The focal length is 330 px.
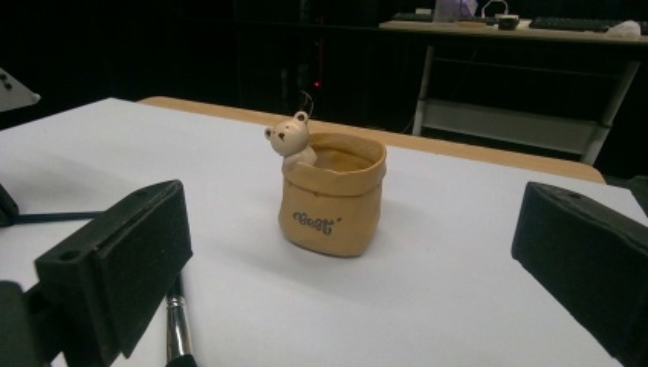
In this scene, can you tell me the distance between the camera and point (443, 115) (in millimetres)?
1625

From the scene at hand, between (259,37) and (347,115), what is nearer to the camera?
(259,37)

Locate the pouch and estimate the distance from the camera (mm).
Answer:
[332, 202], 231 mm

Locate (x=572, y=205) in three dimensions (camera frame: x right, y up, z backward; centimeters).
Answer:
(5.6, -0.5, -7.4)

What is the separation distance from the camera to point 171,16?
4.531 ft

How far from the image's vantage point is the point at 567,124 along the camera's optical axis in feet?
4.57

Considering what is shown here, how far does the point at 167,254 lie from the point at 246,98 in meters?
1.55

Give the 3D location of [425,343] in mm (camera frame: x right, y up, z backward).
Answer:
(61, -96, -198)

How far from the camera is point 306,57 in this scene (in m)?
1.98

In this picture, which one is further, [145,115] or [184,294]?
[145,115]

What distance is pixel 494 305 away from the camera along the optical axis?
8.64 inches

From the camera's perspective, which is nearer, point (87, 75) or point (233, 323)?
point (233, 323)

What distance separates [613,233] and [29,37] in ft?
4.98

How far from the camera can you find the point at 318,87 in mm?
2026

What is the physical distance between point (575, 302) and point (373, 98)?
5.642 feet

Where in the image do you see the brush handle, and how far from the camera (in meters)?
[178, 324], 0.197 meters

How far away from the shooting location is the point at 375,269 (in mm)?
248

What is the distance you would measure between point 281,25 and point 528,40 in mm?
780

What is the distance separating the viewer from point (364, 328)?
0.678 ft
